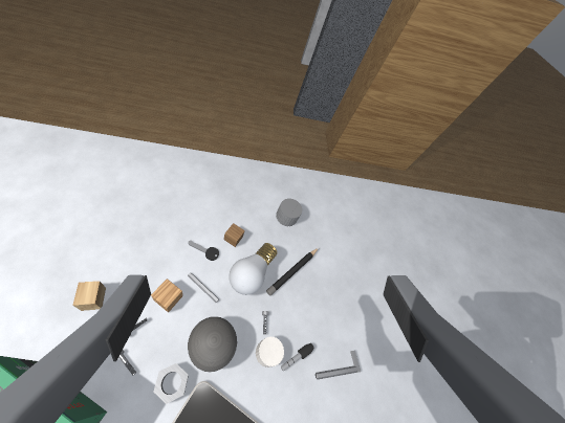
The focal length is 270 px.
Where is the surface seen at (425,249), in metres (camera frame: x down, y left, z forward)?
(0.069, -0.263, 0.516)

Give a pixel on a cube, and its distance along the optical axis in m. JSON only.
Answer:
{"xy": [167, 295], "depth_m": 0.330}

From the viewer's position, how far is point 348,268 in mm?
451

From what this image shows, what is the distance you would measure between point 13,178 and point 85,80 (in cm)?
160.8

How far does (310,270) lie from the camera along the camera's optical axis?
1.412ft

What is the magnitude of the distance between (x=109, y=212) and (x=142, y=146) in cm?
14.5

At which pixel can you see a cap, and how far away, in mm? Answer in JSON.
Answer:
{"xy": [269, 352], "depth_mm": 333}

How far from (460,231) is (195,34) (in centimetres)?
245.8

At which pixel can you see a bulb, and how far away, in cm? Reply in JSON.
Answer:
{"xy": [252, 270], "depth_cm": 35.3}

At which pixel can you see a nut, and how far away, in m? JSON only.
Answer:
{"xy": [160, 379], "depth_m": 0.295}

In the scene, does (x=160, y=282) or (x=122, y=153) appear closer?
(x=160, y=282)

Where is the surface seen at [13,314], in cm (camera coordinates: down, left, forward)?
(12.0, 31.4, 29.8)

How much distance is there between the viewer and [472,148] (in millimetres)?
2236

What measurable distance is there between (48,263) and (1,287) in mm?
50

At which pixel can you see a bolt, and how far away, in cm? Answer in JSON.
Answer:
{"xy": [264, 320], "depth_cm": 36.6}

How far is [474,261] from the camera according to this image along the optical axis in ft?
1.75

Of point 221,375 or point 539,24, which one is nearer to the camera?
point 221,375

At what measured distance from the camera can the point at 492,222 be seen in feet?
1.99

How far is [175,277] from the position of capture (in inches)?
14.49

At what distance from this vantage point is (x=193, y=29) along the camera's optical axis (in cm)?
215.0

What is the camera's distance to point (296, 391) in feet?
1.12

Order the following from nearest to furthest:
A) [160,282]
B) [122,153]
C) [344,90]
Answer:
[160,282] → [122,153] → [344,90]

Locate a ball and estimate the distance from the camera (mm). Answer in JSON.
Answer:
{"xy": [212, 343], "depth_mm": 291}
